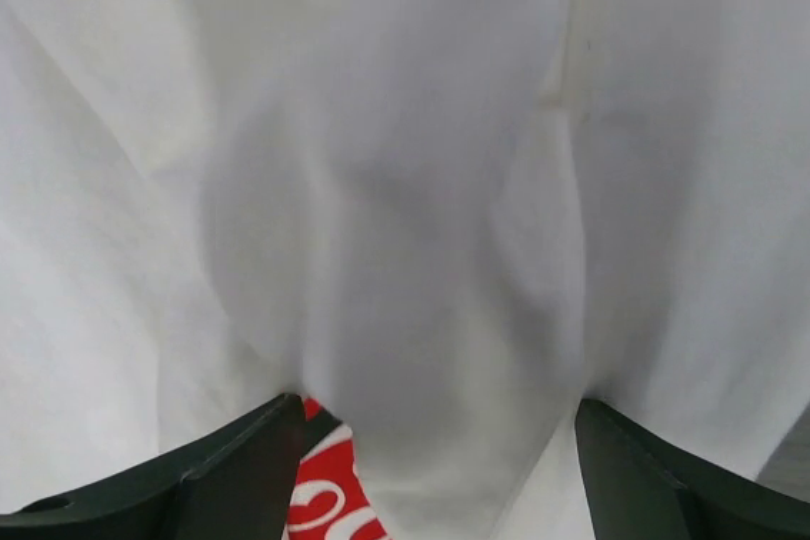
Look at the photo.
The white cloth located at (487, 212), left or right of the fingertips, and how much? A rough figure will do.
The side-to-side move that centers the gripper on the white cloth is 12 millimetres right.

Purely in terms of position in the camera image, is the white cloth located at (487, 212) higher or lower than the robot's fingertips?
In the camera image, the white cloth located at (487, 212) appears higher than the robot's fingertips.

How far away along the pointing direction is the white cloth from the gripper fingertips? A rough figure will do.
Along the gripper's pointing direction, the white cloth lies ahead of the fingertips by 17 millimetres.

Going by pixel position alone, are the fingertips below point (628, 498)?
No.

